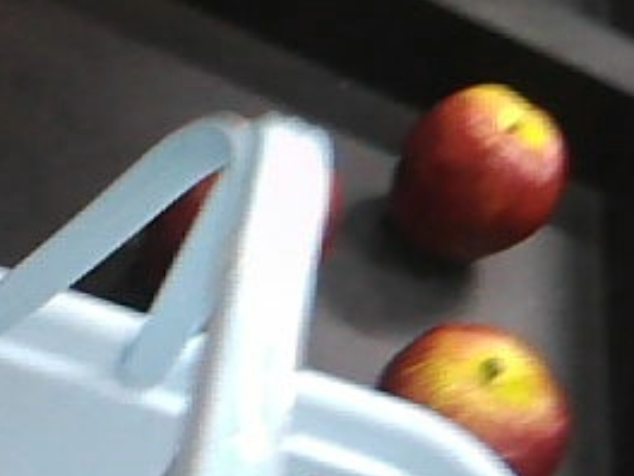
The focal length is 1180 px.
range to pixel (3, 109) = 57 centimetres.
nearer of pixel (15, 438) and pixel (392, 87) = Pixel (15, 438).
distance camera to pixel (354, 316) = 58 centimetres.
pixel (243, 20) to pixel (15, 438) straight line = 38 centimetres.
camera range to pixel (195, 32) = 64 centimetres.
